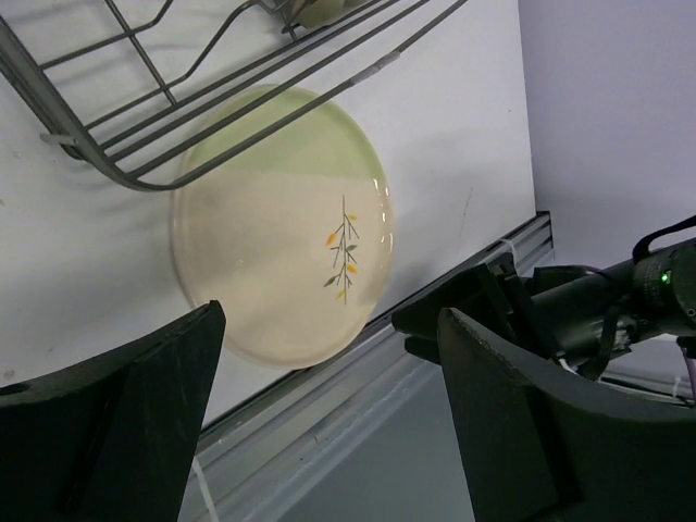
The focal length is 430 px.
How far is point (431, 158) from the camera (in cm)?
47.2
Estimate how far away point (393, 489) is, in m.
0.443
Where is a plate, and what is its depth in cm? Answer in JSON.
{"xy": [281, 234], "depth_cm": 32.1}
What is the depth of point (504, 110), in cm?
60.4
